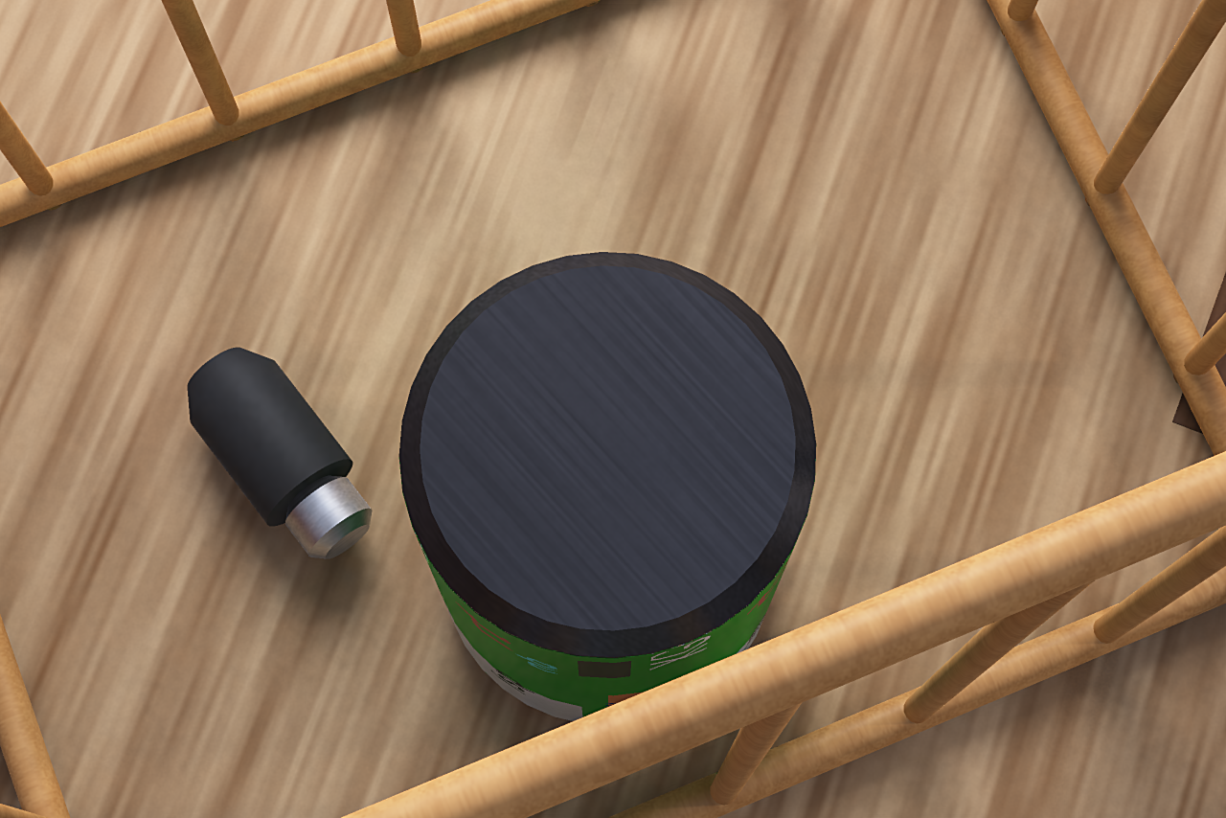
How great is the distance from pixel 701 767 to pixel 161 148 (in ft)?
0.62

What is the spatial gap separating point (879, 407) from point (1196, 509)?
8.42 inches

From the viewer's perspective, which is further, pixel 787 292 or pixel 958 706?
pixel 787 292

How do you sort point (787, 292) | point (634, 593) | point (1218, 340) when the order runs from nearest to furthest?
point (634, 593) < point (1218, 340) < point (787, 292)

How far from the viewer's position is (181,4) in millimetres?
441

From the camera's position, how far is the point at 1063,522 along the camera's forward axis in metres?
0.28

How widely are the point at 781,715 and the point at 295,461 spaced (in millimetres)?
188

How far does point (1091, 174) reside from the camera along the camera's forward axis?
0.50 metres

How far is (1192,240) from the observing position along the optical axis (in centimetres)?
50.5

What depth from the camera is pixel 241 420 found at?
0.47 metres

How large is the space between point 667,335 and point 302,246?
0.15 metres

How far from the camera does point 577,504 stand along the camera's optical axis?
1.233ft

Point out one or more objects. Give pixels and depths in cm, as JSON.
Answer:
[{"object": "plug", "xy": [278, 451], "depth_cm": 46.7}]

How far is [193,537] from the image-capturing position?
0.49 meters

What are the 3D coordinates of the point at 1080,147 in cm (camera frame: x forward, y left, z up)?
(50.0, -10.8, 6.1)

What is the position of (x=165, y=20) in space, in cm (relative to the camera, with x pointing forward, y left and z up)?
(51.9, 10.8, 9.3)

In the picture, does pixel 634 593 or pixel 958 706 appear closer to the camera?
pixel 634 593

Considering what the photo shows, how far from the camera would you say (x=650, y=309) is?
1.263ft
